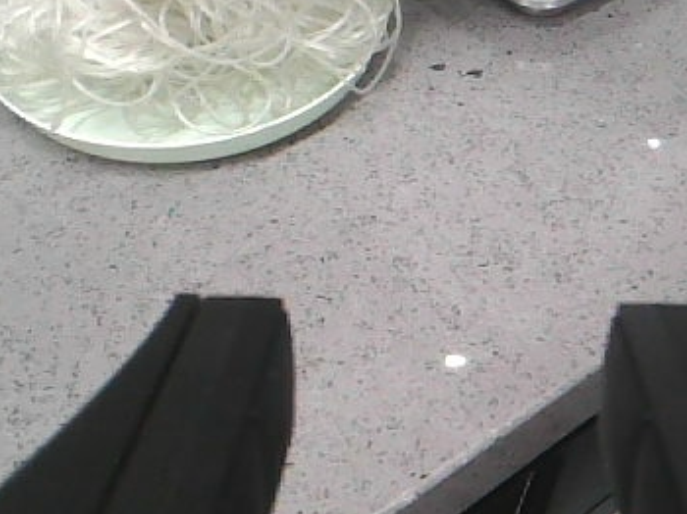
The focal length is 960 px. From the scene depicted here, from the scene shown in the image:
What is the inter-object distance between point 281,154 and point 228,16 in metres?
0.06

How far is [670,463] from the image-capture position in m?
0.09

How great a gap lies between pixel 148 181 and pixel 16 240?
0.174ft

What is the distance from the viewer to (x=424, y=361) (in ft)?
1.12

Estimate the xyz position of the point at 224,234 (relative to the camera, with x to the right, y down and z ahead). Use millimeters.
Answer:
(-46, -9, 385)

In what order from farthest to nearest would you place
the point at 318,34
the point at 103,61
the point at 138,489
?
1. the point at 318,34
2. the point at 103,61
3. the point at 138,489

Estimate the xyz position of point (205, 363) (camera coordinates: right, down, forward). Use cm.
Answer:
(-1.4, 1.0, 10.1)

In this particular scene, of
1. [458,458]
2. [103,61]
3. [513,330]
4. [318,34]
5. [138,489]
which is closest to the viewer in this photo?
[138,489]

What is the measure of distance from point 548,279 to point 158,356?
27.5 cm

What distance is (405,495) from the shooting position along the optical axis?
0.32 m

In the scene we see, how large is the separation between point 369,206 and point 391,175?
19mm

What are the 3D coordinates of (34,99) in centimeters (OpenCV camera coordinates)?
(-12.5, -6.5, 40.7)

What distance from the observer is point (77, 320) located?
0.36 m

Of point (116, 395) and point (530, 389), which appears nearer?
point (116, 395)

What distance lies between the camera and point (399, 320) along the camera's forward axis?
1.161 ft

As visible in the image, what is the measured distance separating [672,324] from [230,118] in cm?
30.3

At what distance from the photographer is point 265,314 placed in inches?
4.26

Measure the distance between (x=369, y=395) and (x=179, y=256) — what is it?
0.10 metres

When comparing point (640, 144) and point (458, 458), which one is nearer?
point (458, 458)

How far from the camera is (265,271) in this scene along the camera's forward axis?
0.37 meters

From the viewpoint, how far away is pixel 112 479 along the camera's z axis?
0.278ft

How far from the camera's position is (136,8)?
36.1cm

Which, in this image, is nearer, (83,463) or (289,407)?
(83,463)
